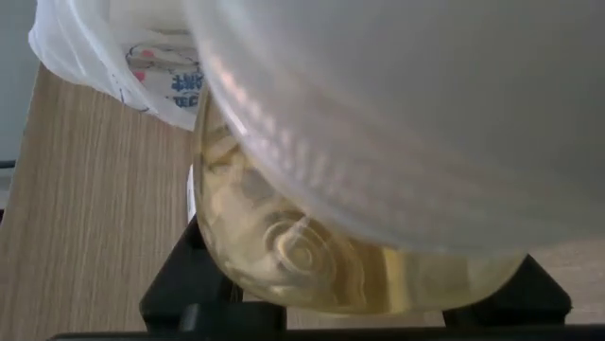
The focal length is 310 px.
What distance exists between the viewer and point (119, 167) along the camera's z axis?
0.290 meters

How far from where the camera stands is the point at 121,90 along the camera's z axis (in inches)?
11.39

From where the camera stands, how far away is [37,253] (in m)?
0.241

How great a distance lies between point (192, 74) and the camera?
35.6 centimetres

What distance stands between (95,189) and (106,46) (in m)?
0.125

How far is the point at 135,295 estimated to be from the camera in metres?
0.249

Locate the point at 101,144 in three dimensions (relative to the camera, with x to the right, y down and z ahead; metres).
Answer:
(-0.195, -0.023, 0.294)

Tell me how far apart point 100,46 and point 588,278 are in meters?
0.478

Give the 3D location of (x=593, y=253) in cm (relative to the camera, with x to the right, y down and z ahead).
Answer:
(26.4, 7.8, 27.7)

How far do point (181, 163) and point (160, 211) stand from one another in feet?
0.176

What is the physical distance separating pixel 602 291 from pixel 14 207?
513 mm

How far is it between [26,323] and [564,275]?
0.465 m

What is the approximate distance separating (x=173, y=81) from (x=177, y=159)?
9.7cm

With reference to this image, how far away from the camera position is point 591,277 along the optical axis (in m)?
0.279

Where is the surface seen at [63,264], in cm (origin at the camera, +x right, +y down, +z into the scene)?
(-19.2, 7.8, 24.3)

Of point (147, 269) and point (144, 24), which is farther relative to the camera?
point (144, 24)

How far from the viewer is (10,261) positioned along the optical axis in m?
0.234

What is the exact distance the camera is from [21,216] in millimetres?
249

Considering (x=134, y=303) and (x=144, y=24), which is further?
(x=144, y=24)

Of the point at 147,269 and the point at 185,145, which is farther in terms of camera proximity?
the point at 185,145

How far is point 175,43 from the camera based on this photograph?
361mm
